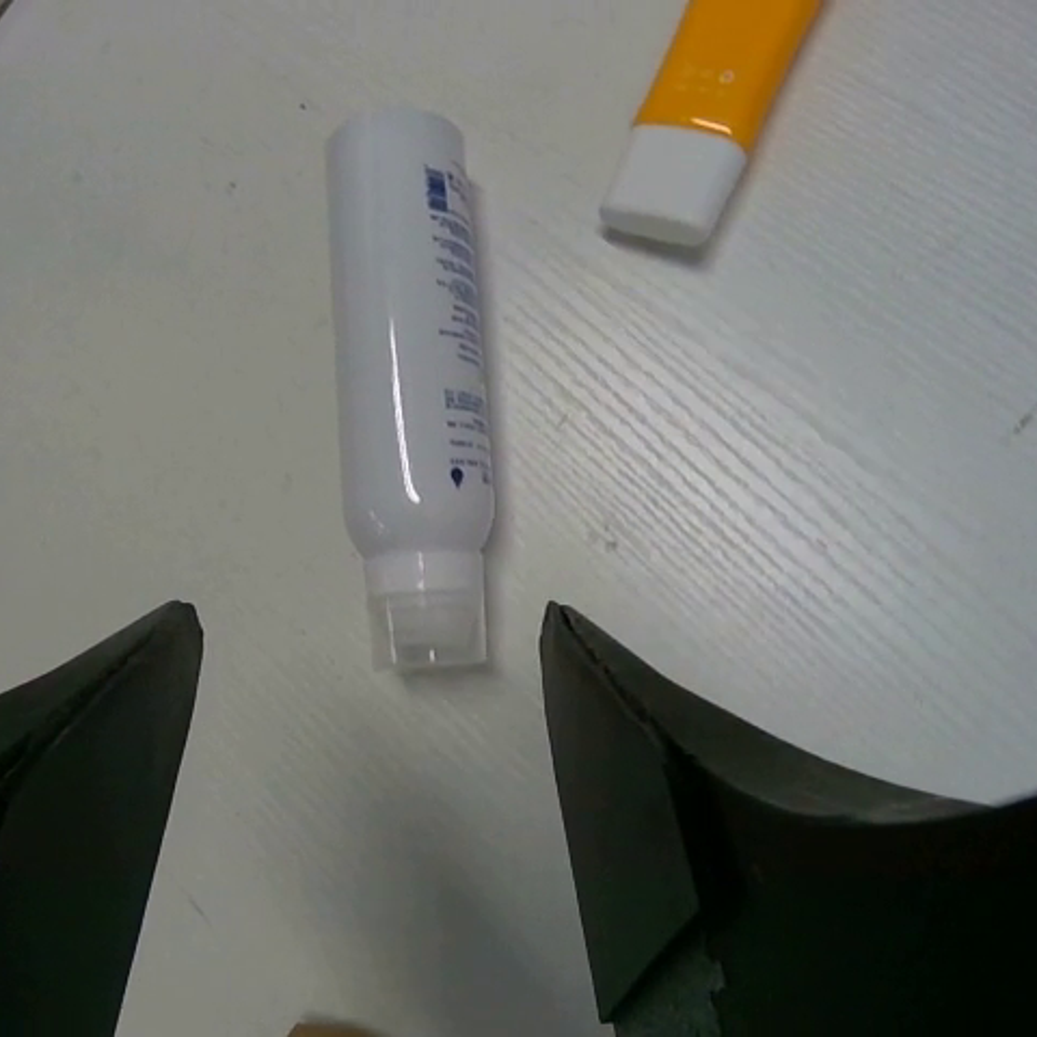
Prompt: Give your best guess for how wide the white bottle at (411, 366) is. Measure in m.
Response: 0.041 metres.

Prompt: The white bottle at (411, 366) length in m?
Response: 0.160 metres.

